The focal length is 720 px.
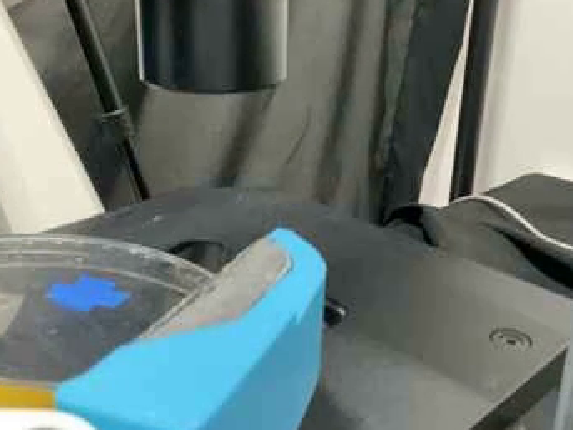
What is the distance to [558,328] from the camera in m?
0.240

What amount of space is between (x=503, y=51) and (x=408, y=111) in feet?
0.477

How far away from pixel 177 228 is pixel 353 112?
2.425 ft

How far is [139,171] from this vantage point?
27.01 inches

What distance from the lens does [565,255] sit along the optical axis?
2.277ft

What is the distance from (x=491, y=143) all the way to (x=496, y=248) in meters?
0.318

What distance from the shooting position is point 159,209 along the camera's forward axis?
1.068 feet

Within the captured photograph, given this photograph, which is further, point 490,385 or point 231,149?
point 231,149

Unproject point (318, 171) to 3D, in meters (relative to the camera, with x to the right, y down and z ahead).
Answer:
(0.046, -0.063, 1.040)

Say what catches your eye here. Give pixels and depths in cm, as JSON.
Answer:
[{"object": "black microscope stage", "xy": [426, 337], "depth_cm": 23.6}]

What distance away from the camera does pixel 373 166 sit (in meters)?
1.064

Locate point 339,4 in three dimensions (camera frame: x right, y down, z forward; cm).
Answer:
(7.0, -27.7, 94.1)

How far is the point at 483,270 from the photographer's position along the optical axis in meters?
0.277

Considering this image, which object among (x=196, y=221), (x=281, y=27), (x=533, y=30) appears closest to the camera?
(x=281, y=27)

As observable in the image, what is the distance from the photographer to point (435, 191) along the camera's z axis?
101.9 centimetres

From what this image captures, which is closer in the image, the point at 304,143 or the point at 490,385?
the point at 490,385

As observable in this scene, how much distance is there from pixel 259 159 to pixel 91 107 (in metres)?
0.249

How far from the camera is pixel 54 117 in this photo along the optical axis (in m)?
0.345
